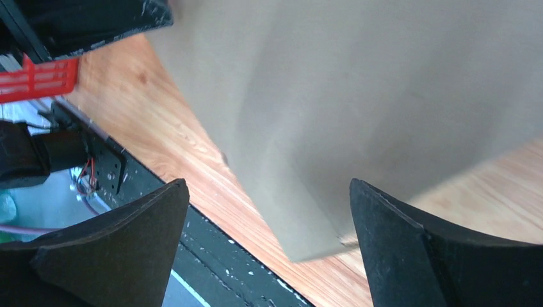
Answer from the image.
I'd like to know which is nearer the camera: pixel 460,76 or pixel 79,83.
Pixel 460,76 is closer to the camera.
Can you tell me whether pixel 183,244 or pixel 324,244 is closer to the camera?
Pixel 324,244 is closest.
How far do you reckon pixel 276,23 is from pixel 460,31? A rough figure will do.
Around 102 millimetres, point to point.
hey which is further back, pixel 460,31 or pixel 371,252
pixel 460,31
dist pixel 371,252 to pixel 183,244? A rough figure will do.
That's roughly 322 millimetres.
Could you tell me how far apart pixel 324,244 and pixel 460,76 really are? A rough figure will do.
About 131 millimetres.
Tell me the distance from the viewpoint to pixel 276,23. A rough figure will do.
The camera is 177 millimetres from pixel 276,23.
